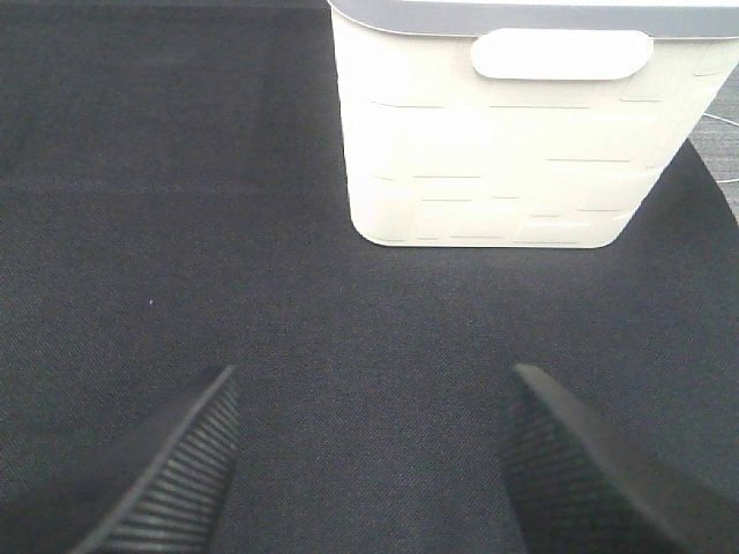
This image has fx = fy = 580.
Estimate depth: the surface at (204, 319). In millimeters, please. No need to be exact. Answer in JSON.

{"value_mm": 407}

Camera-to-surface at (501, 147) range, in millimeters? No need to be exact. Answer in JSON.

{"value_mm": 361}

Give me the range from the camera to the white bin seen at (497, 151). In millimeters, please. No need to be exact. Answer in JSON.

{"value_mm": 365}

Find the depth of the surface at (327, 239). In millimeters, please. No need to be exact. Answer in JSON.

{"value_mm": 453}

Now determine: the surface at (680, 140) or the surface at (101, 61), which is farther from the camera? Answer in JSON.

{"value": "surface at (101, 61)"}

